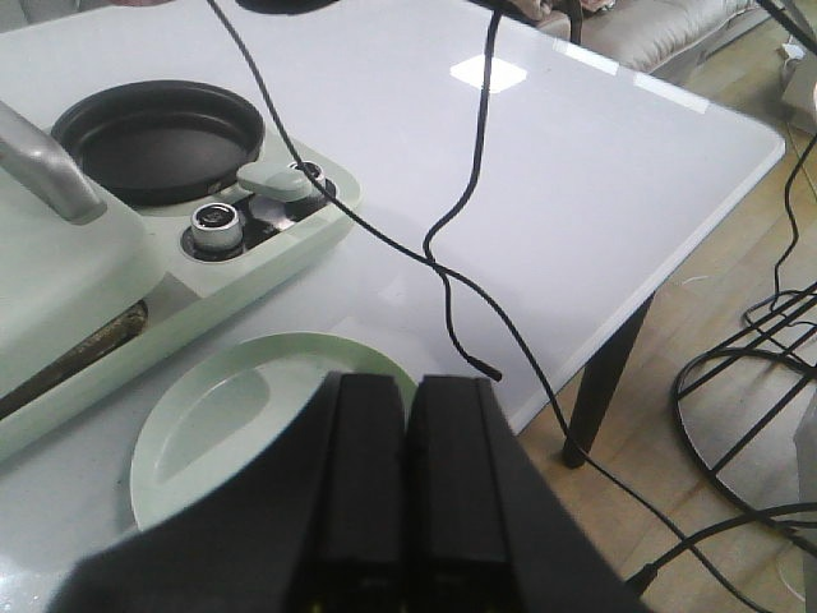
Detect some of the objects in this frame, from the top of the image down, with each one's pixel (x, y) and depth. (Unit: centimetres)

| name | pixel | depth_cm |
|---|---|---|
| beige cushion | [557, 23] | 138.4 |
| black frying pan | [157, 142] | 55.1 |
| light green plate | [231, 405] | 42.3 |

